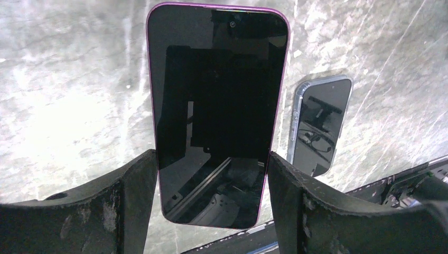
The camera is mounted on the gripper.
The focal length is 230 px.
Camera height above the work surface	19 centimetres
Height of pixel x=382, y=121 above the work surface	0 centimetres
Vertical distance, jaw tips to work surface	8 centimetres
